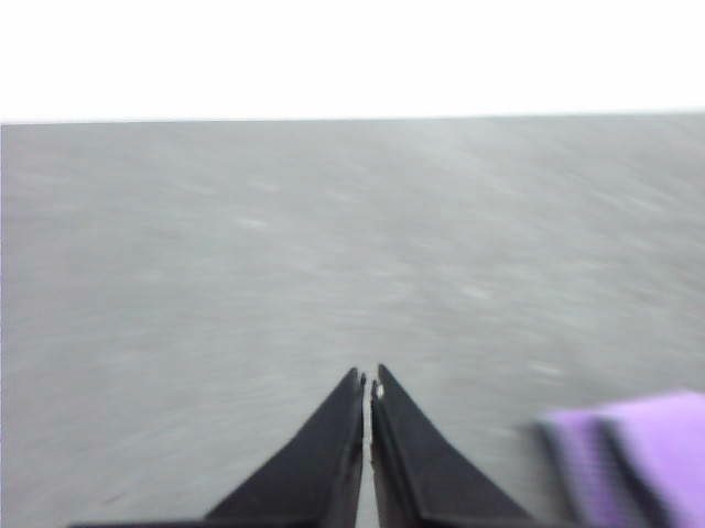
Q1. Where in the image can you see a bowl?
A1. can't see any bowl

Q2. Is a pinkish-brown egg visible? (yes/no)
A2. no

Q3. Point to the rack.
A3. no rack in view

